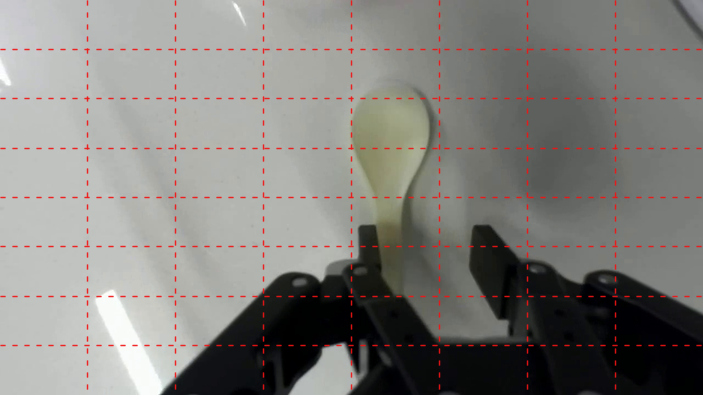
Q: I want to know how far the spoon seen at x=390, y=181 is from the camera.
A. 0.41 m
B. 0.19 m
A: B. 0.19 m
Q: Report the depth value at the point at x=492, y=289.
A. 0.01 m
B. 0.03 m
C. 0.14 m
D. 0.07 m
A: C. 0.14 m
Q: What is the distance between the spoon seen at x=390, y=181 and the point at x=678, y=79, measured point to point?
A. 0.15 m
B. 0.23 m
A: A. 0.15 m
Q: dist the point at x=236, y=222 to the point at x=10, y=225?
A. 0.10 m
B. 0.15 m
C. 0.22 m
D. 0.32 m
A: A. 0.10 m
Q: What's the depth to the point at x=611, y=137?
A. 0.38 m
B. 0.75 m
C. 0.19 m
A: C. 0.19 m
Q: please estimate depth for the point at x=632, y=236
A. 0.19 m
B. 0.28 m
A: A. 0.19 m
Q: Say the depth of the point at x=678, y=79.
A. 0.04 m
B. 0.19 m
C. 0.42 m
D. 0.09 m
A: B. 0.19 m
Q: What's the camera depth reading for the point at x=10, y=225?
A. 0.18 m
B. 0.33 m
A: A. 0.18 m
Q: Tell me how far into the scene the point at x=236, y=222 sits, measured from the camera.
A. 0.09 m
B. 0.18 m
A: B. 0.18 m
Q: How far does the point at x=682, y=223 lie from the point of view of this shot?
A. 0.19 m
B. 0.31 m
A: A. 0.19 m
